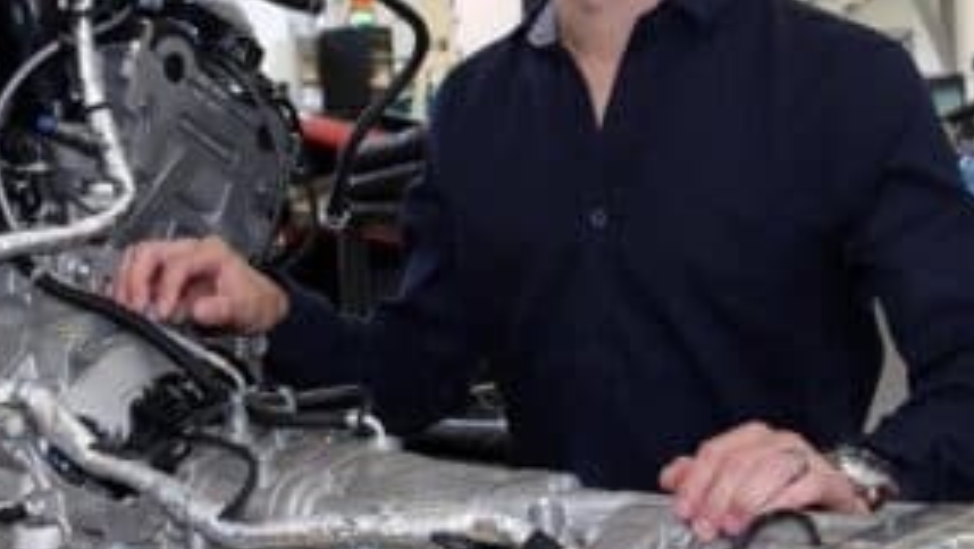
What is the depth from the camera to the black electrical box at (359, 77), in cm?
410.9
